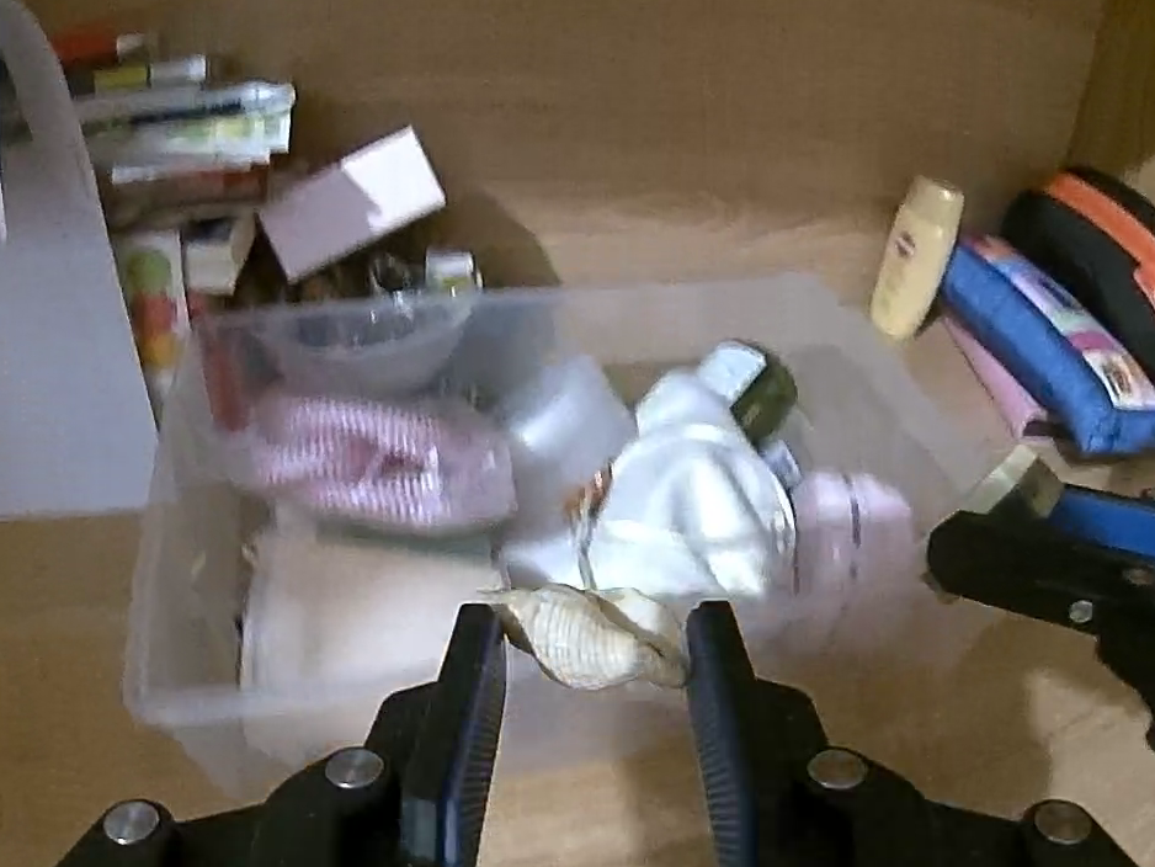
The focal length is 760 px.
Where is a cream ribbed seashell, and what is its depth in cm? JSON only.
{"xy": [589, 639], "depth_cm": 11.7}
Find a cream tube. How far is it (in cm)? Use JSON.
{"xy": [931, 217], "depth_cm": 39.3}
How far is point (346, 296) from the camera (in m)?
0.293
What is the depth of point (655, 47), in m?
0.340
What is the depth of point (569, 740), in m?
0.203
